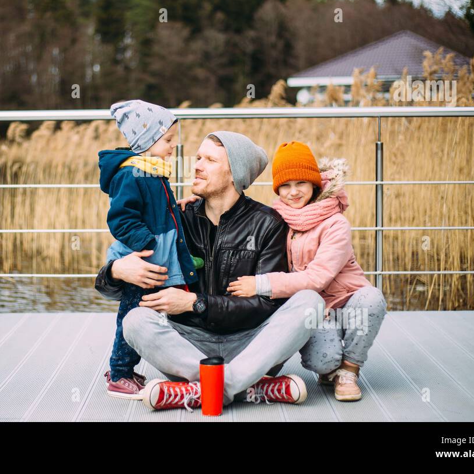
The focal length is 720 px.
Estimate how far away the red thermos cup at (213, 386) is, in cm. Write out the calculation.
Endpoints: (211, 357), (211, 416)
Real size ≈ 17.0 cm
Size in pixels = 416 - 357 = 59 px
Distance = focal length * real size / size in pixels = 720 * 17.0 / 59 = 207.5 cm
